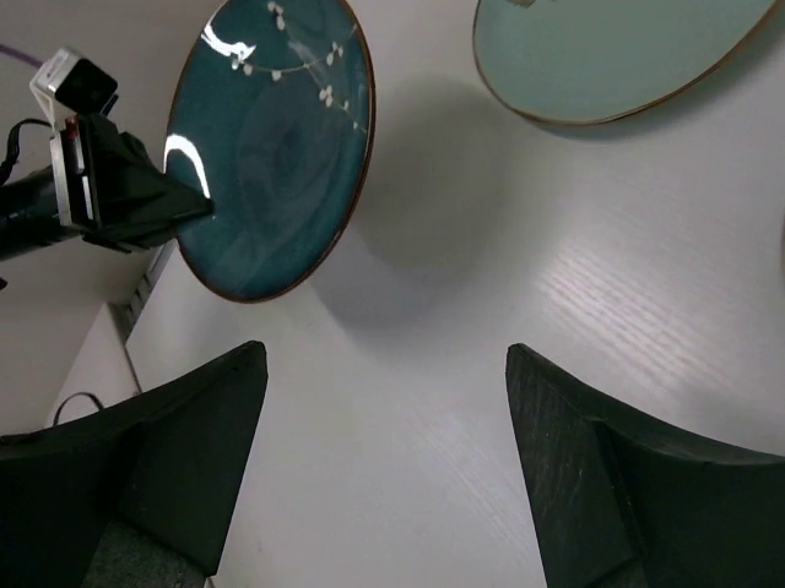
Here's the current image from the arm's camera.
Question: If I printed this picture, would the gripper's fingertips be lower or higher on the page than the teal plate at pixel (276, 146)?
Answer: lower

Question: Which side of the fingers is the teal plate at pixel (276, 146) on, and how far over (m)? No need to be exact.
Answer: 0.08 m to the left

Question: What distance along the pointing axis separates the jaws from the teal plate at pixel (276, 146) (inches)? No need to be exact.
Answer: about 8 in

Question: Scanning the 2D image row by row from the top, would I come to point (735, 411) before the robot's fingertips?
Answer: no

